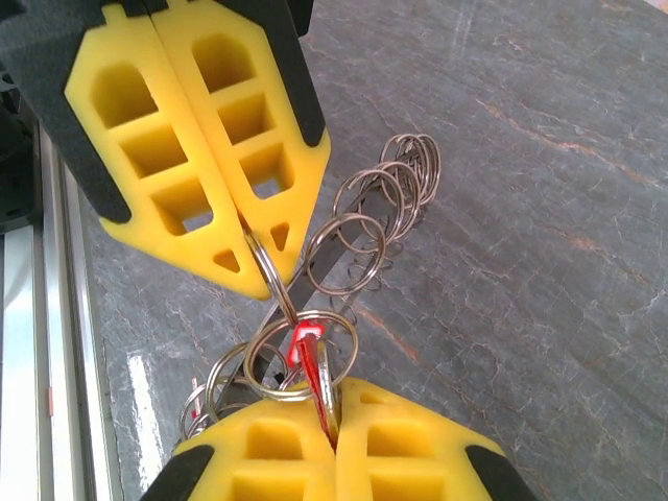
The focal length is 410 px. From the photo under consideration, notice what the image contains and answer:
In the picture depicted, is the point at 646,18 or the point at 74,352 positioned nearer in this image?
the point at 74,352

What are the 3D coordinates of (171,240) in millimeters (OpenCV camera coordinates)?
(-35, -1, 85)

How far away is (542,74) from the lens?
441 millimetres

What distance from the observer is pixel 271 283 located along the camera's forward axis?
0.303ft

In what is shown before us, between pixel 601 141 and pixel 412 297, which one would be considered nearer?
pixel 412 297

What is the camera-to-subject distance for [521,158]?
37.2 centimetres

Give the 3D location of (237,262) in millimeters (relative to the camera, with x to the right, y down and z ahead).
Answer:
(-23, 4, 94)

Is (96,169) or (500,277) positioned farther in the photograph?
(500,277)

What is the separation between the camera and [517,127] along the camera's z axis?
1.295ft

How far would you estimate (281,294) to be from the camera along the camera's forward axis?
9.4 centimetres

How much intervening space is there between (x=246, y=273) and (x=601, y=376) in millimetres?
268

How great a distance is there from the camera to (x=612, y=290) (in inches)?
11.66

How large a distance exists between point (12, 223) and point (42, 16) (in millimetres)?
338

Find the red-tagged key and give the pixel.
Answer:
(308, 350)

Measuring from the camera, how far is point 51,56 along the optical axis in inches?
2.80

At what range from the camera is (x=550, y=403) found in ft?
0.832

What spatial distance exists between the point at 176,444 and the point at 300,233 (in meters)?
0.207

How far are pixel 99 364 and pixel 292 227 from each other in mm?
249
